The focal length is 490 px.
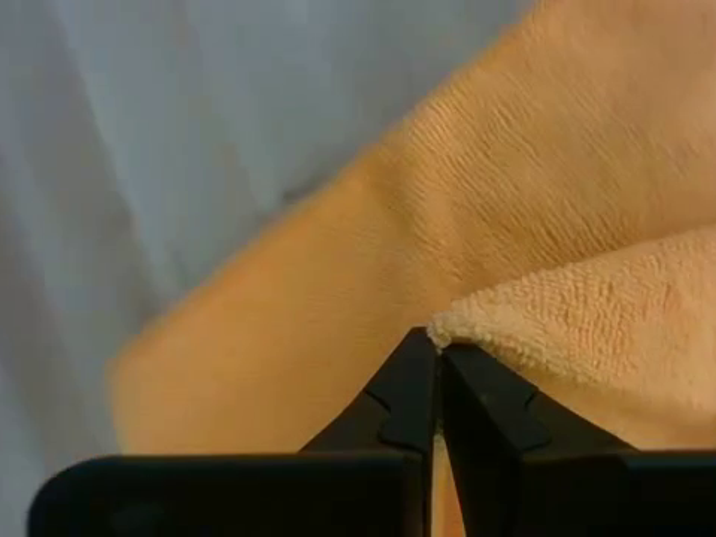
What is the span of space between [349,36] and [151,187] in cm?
8.7

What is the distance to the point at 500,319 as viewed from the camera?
0.342ft

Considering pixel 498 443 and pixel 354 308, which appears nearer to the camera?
pixel 498 443

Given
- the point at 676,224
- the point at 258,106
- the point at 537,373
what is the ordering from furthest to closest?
the point at 258,106 > the point at 676,224 > the point at 537,373

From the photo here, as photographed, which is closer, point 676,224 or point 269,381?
point 676,224

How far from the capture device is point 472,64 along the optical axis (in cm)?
15.3

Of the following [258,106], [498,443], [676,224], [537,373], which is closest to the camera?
[498,443]

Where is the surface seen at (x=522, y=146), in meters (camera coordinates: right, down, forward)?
(0.052, -0.039, 0.150)

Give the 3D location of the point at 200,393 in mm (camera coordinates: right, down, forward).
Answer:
(-55, 44, 175)

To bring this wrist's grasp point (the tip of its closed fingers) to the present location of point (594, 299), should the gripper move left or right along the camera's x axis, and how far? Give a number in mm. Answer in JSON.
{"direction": "right", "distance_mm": 37}

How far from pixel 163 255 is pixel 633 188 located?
15.9 cm

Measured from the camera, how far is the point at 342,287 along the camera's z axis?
0.538 feet

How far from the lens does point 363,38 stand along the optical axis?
161 millimetres

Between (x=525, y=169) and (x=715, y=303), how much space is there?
66mm

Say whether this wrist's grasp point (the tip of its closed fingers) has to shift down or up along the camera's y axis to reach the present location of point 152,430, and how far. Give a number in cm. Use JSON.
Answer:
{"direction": "down", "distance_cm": 3.9}

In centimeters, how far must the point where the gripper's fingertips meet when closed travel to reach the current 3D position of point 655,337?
5.8

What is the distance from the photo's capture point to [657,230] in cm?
14.1

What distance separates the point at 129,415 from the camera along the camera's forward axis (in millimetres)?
182

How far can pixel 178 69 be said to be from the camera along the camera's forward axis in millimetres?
176

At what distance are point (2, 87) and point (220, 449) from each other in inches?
6.19

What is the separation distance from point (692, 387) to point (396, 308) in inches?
3.50

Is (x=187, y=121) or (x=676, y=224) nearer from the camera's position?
(x=676, y=224)

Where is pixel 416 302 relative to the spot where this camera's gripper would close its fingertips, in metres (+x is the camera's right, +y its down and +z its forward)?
(-0.001, -0.008, 0.050)

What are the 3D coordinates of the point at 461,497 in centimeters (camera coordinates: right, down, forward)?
(1.8, 4.1, 8.4)

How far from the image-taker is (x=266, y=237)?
17.0 centimetres

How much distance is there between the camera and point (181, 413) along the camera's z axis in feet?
0.580

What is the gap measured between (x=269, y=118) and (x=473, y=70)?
0.231 ft
